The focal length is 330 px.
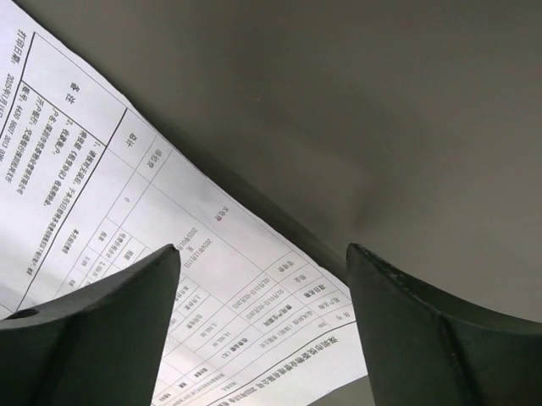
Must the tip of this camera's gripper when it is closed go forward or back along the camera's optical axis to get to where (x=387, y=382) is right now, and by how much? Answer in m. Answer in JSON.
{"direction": "back", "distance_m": 0.049}

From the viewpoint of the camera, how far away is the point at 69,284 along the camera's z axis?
0.217m

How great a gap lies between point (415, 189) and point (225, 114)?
0.089m

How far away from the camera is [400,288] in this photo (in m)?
0.094

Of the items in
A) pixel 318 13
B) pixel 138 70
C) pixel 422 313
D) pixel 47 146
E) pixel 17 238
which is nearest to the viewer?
pixel 422 313

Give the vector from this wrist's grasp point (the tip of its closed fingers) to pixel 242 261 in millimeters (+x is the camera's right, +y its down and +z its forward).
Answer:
(-12, 10, 30)

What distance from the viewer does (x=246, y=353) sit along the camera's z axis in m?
0.215

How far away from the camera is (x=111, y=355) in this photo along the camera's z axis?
0.275 feet

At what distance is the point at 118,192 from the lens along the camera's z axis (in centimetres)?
17.4

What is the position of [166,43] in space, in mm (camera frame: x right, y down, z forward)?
(-43, -67, 135)

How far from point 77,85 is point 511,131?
0.185m

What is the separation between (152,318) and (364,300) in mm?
76

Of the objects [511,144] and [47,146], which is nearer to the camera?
[511,144]

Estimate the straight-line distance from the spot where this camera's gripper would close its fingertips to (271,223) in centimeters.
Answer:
2.0

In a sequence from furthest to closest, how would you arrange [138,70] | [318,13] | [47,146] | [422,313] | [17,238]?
[17,238] > [47,146] > [138,70] > [318,13] > [422,313]

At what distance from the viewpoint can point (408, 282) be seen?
9.8 cm

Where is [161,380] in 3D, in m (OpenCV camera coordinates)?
(-0.082, 0.130, 0.246)

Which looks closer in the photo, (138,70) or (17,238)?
(138,70)

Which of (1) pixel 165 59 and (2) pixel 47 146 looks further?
(2) pixel 47 146

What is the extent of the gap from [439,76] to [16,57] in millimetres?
182

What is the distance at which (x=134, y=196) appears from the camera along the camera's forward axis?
0.569ft

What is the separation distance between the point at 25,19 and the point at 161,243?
0.118 metres

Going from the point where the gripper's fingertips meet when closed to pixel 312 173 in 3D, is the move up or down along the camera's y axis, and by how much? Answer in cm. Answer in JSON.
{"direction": "up", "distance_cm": 3.5}

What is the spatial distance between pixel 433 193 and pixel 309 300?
0.086 metres

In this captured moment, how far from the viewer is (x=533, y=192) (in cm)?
13.6

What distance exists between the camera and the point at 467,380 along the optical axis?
6.1cm

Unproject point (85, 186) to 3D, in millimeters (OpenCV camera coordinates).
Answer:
(-99, -10, 176)
